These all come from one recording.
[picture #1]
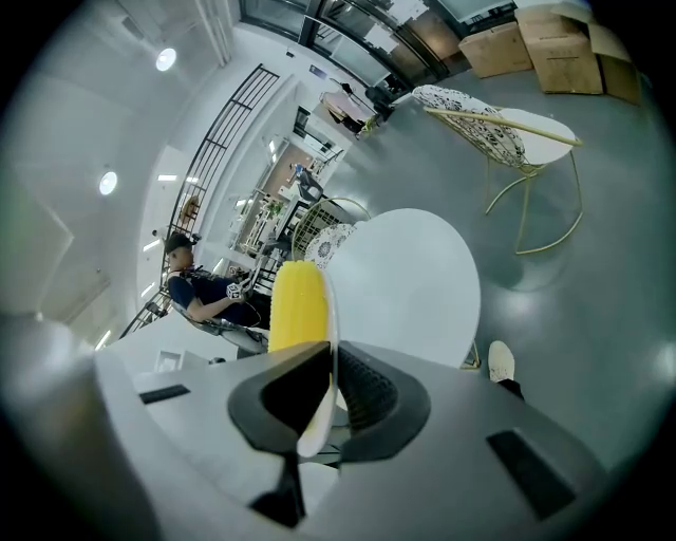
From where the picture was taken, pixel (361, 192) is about 224 cm away.
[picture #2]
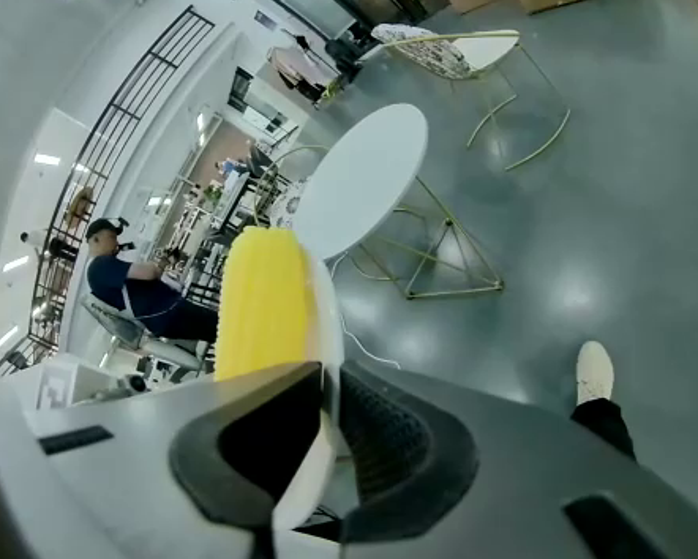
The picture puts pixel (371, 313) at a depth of 126 cm.
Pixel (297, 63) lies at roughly 316 cm from the camera.
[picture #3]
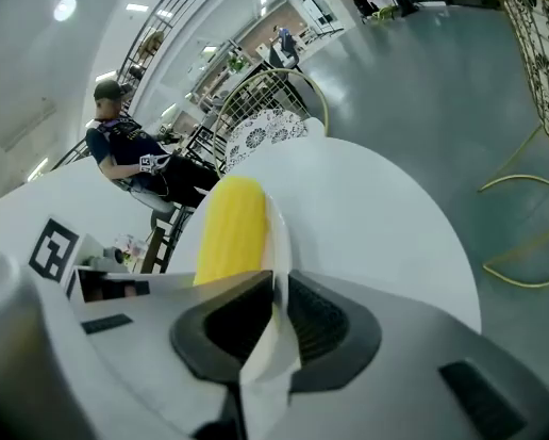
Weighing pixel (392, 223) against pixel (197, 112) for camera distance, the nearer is pixel (392, 223).
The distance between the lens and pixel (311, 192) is 16 cm.
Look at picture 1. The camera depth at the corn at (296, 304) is 13 cm.
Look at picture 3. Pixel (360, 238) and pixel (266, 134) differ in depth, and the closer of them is pixel (360, 238).
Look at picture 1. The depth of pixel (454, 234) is 24 cm.
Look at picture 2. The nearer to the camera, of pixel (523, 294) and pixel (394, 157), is pixel (394, 157).
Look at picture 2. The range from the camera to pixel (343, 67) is 312 cm.
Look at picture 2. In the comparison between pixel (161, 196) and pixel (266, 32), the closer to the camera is pixel (266, 32).
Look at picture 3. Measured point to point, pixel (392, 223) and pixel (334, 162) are 8 cm apart.
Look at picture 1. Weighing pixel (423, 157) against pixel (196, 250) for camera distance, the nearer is pixel (423, 157).
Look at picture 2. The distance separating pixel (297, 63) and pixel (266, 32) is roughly 101 cm.
